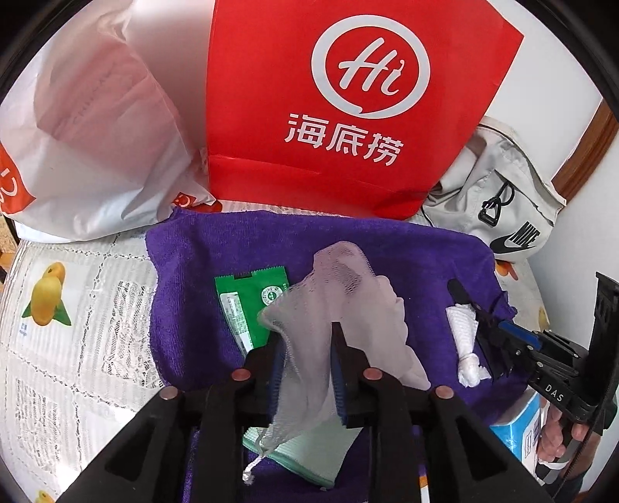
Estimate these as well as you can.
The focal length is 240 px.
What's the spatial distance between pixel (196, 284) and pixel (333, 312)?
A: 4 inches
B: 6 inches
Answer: A
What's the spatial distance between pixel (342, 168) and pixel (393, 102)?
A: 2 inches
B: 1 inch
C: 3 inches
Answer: C
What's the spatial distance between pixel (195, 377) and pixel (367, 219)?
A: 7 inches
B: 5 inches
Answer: A
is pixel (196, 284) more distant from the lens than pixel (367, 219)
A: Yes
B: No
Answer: B
